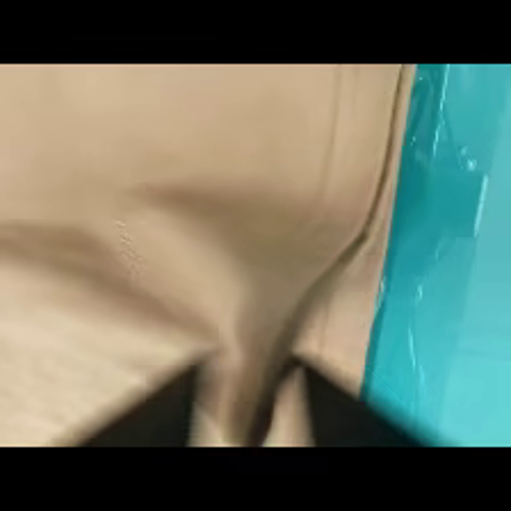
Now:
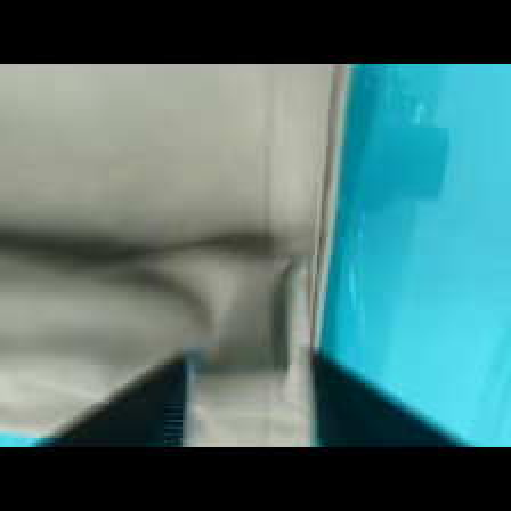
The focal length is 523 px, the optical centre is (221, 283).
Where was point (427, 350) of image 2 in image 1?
out of view
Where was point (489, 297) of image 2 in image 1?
out of view
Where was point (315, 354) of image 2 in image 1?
on the gripper
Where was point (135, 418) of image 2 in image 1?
on the gripper
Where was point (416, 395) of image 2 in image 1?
out of view
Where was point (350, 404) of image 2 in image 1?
on the gripper
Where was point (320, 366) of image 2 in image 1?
on the gripper
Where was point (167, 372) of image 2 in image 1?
on the gripper
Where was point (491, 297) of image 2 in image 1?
out of view
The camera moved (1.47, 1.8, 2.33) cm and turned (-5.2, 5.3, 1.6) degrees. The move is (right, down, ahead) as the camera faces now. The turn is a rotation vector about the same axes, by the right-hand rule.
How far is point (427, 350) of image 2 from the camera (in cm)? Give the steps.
Same point in image 1: out of view, so can't triangulate
Estimated depth ≈ 24.1 cm
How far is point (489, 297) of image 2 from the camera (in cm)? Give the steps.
Same point in image 1: out of view, so can't triangulate
Estimated depth ≈ 22.3 cm
